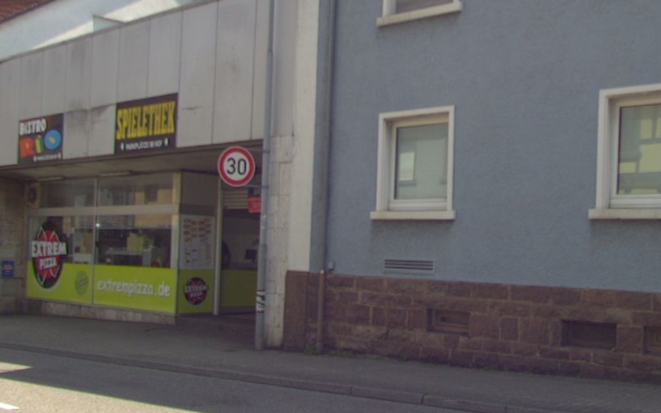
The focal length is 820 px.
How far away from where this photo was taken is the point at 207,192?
17.7 meters

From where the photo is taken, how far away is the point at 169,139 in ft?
49.5

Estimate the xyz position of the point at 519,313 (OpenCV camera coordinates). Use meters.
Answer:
(2.34, 1.28, 9.91)

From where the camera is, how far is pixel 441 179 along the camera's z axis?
11.1 metres

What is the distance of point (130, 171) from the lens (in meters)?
18.2

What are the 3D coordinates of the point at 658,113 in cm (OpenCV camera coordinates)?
(376, -103, 919)

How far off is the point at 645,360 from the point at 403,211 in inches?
156

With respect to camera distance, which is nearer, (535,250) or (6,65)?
(535,250)

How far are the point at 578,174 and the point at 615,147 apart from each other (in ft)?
1.70

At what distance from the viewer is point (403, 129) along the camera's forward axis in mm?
11670

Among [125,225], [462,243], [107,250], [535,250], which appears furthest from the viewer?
[107,250]

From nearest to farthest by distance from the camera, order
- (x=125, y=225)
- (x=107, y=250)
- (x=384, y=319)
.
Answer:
(x=384, y=319)
(x=125, y=225)
(x=107, y=250)

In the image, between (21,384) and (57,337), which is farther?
(57,337)

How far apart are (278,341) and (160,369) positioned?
1.95m

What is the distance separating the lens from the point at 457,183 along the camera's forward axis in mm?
10681

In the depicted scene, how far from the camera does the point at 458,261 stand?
10594mm

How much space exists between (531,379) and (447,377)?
0.98 m

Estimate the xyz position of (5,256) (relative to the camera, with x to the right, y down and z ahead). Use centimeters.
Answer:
(-836, 126, 2163)

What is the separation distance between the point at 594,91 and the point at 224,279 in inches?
415

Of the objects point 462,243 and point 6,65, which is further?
point 6,65

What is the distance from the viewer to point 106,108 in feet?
55.0

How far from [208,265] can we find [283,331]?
546 cm

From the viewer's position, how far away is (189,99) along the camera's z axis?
14.8m
